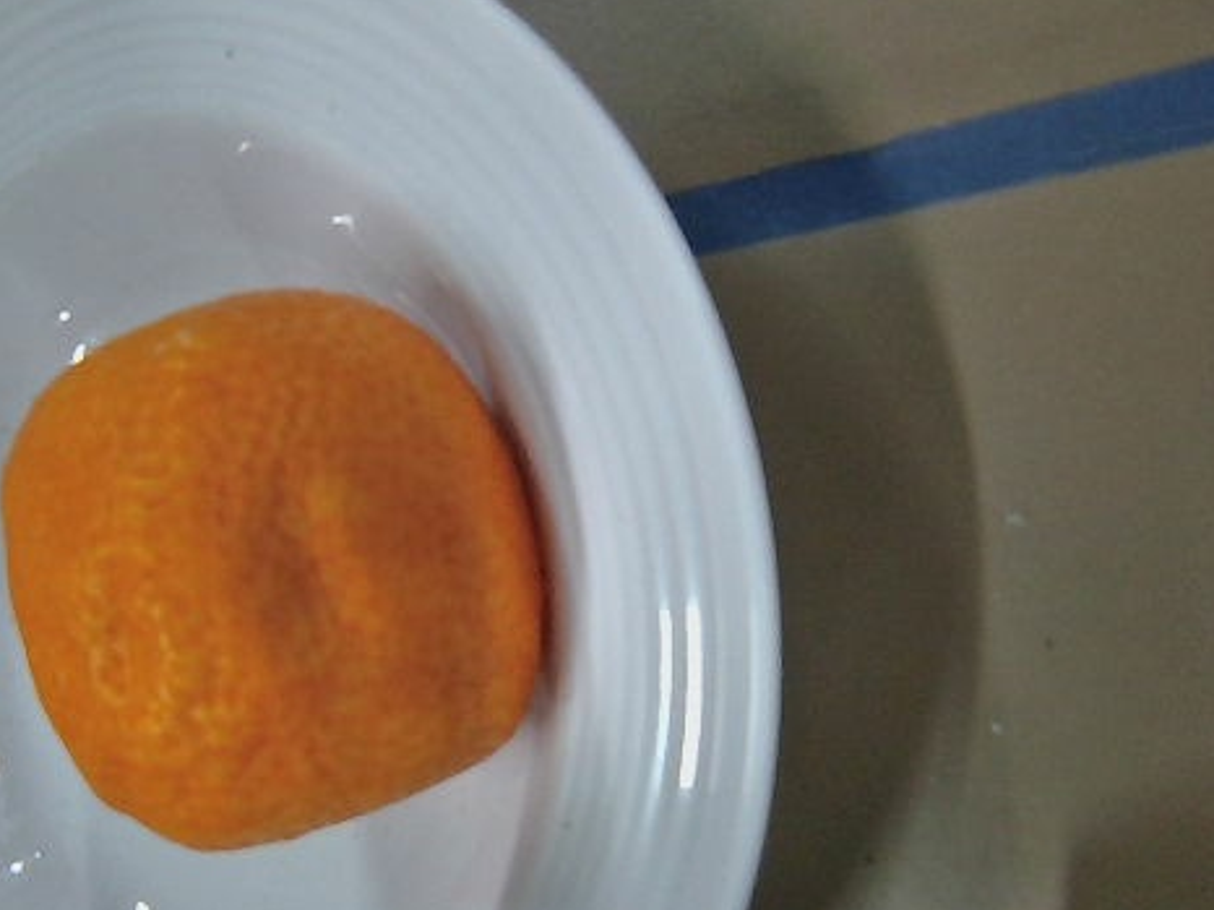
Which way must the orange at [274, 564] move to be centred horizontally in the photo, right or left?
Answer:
right
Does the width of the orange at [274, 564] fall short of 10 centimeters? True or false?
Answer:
True
